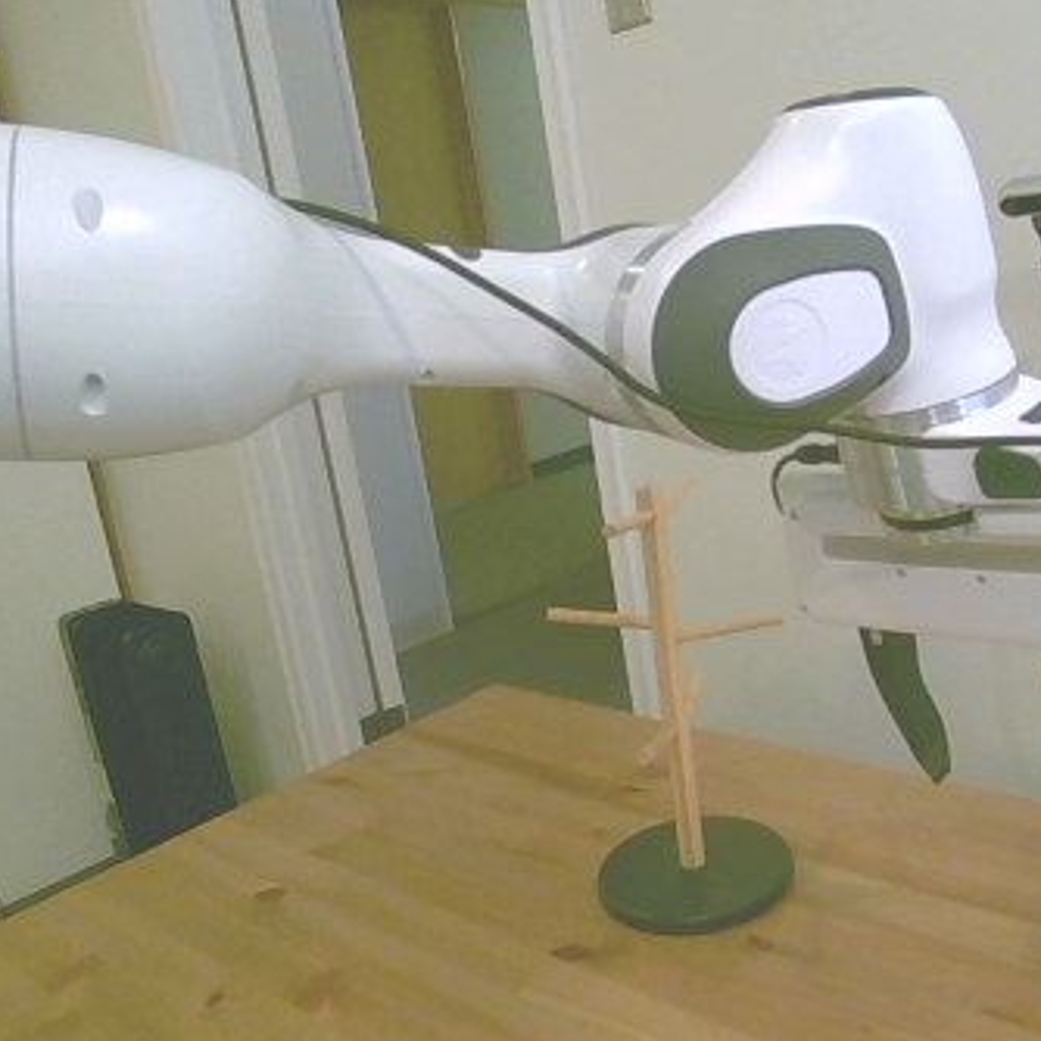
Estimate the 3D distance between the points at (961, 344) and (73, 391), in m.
0.338
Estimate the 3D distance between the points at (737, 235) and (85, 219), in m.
0.225
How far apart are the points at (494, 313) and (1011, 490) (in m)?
0.238
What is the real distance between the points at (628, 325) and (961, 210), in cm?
14.6
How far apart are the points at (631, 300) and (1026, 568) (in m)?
0.212
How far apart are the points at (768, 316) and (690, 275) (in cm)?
3.3
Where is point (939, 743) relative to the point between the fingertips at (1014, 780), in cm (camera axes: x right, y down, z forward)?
-3.4, -1.6, 2.2
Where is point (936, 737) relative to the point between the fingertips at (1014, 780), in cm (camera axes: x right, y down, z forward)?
-3.6, -2.0, 1.9
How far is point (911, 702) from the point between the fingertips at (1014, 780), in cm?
6.5
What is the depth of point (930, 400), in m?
0.521
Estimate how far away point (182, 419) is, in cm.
39.9
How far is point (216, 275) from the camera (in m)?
0.387
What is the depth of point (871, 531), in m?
0.603
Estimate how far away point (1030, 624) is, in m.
0.558
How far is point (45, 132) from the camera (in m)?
0.382
